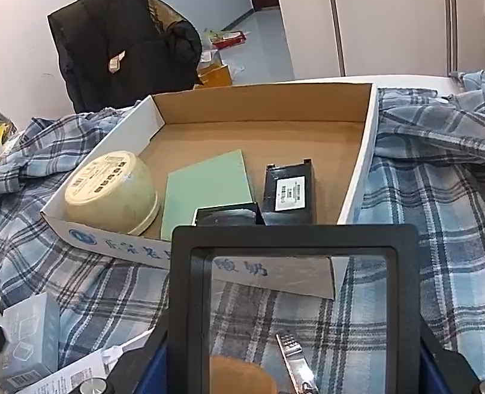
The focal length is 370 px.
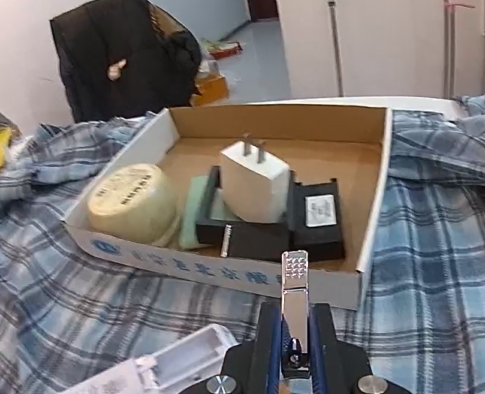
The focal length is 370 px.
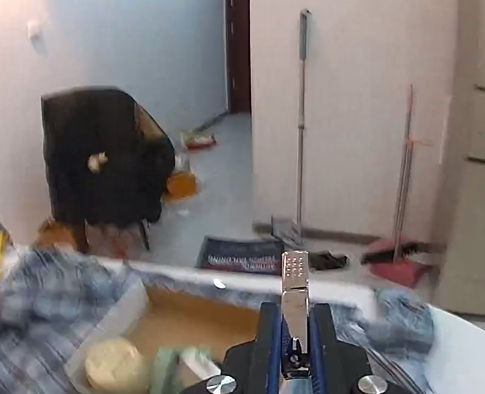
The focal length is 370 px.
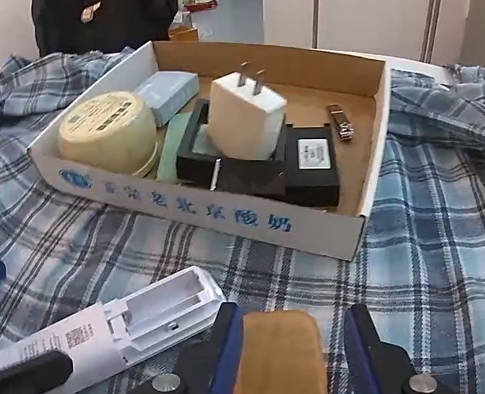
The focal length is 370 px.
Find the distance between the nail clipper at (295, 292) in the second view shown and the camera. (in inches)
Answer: about 5 inches
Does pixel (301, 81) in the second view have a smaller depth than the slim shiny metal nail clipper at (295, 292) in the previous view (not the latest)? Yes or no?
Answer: no
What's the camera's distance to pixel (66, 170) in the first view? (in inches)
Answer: about 16 inches
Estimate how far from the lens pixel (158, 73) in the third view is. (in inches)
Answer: about 125 inches
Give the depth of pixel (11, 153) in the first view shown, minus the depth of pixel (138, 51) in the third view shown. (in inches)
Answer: -92 inches
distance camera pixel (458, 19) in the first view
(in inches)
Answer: about 49 inches
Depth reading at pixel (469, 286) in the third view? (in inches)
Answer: about 50 inches
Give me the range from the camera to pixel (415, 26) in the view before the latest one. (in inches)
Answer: about 54 inches
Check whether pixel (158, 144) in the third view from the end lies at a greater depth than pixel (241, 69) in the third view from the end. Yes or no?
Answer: no
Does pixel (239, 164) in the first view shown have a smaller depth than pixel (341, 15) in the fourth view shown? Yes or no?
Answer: yes
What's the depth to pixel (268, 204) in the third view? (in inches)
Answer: about 78 inches
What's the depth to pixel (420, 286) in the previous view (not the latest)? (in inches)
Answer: about 61 inches
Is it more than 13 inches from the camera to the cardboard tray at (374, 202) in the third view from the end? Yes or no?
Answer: no
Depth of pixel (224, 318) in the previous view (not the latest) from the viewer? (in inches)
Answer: about 18 inches
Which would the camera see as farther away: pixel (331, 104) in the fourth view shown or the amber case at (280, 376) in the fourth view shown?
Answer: pixel (331, 104) in the fourth view shown
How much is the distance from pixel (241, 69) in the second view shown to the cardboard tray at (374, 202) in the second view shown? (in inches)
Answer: about 112 inches
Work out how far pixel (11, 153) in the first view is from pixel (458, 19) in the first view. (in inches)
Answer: about 65 inches
